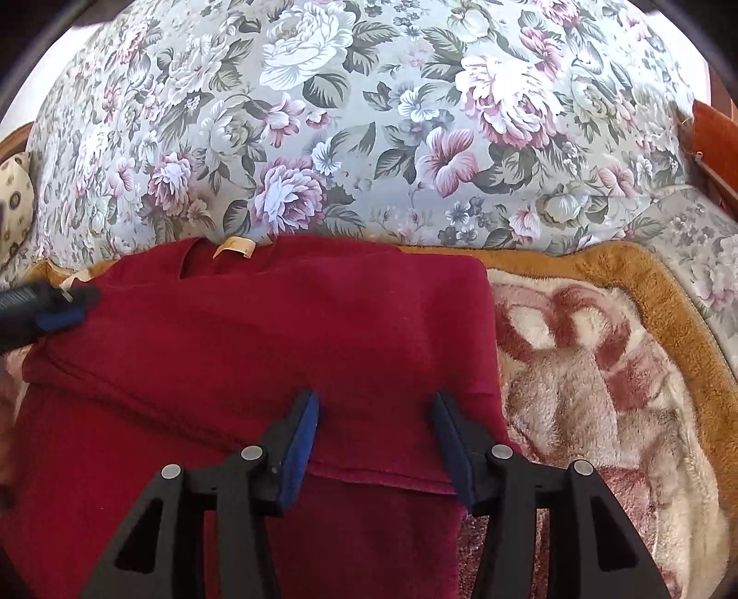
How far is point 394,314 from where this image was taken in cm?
14.5

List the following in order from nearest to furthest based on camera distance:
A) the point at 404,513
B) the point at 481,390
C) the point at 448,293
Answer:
the point at 404,513 → the point at 481,390 → the point at 448,293

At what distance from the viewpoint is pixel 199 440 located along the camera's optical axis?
0.107 m

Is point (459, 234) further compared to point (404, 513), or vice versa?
point (459, 234)

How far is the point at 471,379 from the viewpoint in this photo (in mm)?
119

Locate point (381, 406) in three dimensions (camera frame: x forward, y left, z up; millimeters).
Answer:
(116, -4, -34)

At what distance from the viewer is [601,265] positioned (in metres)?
0.209

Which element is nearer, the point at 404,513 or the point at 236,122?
the point at 404,513

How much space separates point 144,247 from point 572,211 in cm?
50.4

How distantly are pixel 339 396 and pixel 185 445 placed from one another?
0.080 m

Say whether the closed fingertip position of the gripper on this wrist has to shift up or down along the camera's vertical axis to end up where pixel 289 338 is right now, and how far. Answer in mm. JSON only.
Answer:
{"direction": "up", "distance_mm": 30}

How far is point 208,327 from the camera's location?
0.145 m

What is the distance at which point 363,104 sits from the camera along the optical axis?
0.204 meters

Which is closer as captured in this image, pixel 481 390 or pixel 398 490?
pixel 398 490

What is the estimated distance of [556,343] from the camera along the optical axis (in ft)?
0.495

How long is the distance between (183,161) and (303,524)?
0.342 meters

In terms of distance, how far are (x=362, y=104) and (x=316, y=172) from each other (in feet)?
0.266

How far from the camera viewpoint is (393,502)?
0.090 metres

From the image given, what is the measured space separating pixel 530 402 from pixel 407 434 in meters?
0.068

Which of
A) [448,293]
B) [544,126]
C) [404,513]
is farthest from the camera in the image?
[544,126]

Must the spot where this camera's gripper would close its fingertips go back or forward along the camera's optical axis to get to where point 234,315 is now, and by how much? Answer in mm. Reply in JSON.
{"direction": "forward", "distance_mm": 22}

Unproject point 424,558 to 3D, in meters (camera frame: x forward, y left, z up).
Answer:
(0.075, -0.019, -0.083)

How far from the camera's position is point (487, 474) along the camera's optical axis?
0.069m

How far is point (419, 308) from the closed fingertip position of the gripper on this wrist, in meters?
0.056

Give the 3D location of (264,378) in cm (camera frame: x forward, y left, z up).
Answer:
(12.5, 5.0, -2.4)

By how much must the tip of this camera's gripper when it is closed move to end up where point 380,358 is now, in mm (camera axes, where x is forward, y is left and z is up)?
(0, -3, 22)

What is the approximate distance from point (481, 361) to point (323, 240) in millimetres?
178
